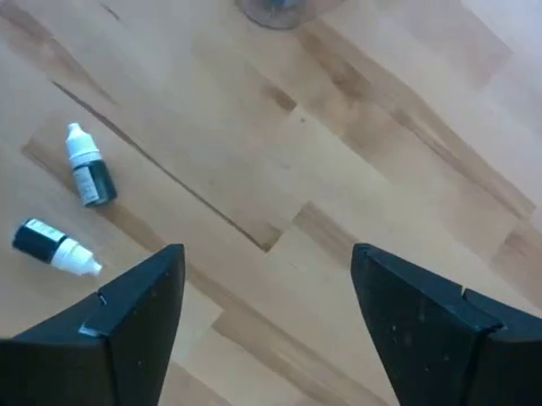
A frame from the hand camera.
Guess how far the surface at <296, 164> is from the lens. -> 9.3 inches
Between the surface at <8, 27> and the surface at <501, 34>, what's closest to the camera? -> The surface at <8, 27>
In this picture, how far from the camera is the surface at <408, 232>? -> 9.9 inches
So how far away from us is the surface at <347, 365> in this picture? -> 9.5 inches
